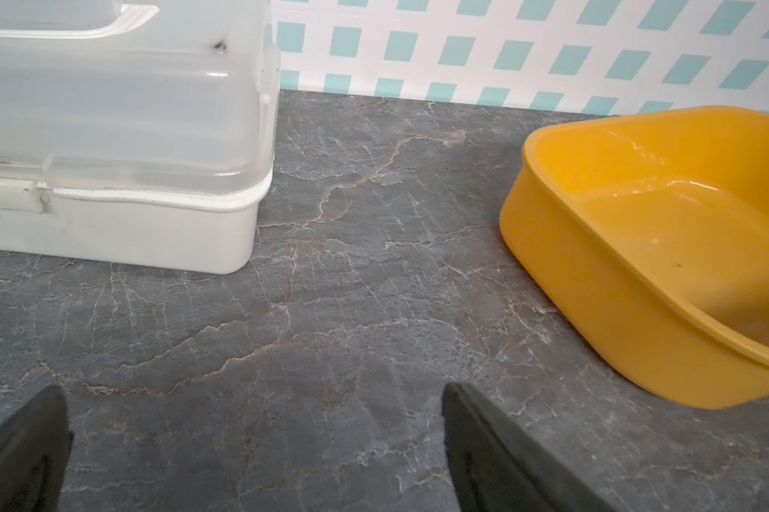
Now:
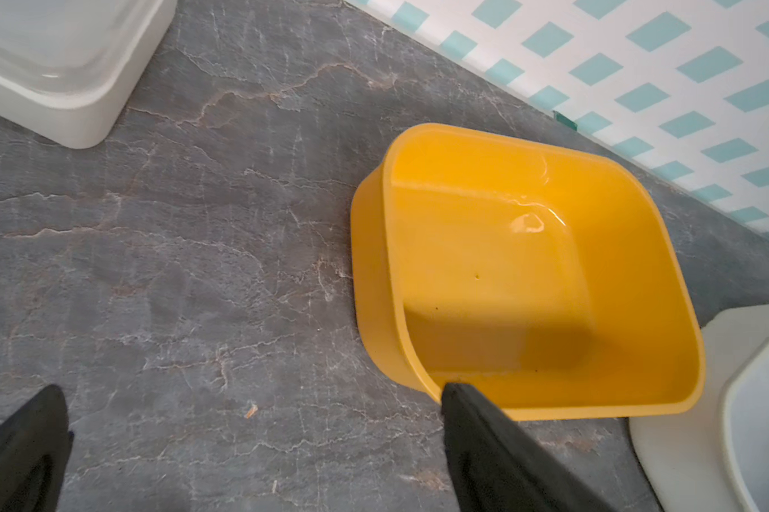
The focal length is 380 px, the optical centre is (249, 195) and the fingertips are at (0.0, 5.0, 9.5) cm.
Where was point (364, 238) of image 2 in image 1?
[547, 258]
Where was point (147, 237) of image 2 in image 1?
[329, 336]
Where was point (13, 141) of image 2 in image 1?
[170, 287]
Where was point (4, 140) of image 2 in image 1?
[162, 288]
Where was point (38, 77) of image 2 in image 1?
[220, 180]
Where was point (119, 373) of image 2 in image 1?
[376, 506]
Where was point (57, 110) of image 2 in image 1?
[232, 213]
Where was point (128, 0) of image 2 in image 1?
[265, 109]
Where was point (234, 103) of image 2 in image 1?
[343, 194]
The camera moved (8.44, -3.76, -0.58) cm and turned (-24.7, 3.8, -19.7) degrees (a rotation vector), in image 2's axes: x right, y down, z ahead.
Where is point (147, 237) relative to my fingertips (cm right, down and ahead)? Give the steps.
In image 1: (329, 336)
Lens distortion: small
With the camera's turn undone = (329, 336) rotated by (24.7, -3.8, 19.7) degrees = (277, 181)
Parallax in x = 277 − 147 = 130 px
Pixels from centre = 277 − 249 = 28 px
Depth = (focal length × move right − pixels from centre × move ahead) ÷ parallax = (380 × 8.44 − 28 × (-0.58)) ÷ 130 = (3207.2 − (-16.24)) ÷ 130 = 3223.44 ÷ 130 = 24.8 cm
Right of the camera = (x − centre x) × depth ÷ focal length = (147 − 249) × 24.8 ÷ 380 = -6.7 cm
Down from the camera = (y − centre y) × depth ÷ focal length = (237 − 195) × 24.8 ÷ 380 = 2.7 cm
Offset = (right, down, depth) − fingertips = (-6.7, 2.7, 24.8) − (0.0, 5.0, 9.5) = (-6.7, -2.3, 15.3) cm
If I closed now, would that point be between the fingertips? no
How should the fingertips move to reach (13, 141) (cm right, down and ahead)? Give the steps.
In image 1: (170, 287)
Lens distortion: small
With the camera's turn undone = (170, 287) rotated by (24.7, -3.8, 19.7) degrees = (144, 86)
Parallax in x = 144 − 13 = 131 px
Pixels from centre = 144 − 249 = -105 px
Depth = (focal length × move right − pixels from centre × move ahead) ÷ parallax = (380 × 8.44 − (-105) × (-0.58)) ÷ 131 = (3207.2 − 60.9) ÷ 131 = 3146.3 ÷ 131 = 24.0 cm
Right of the camera ≈ -15.0 cm
Down from the camera ≈ -3.2 cm
Offset = (right, down, depth) − fingertips = (-15.0, -3.2, 24.0) − (0.0, 5.0, 9.5) = (-15.0, -8.2, 14.5) cm
If I closed now, would that point be between the fingertips? no
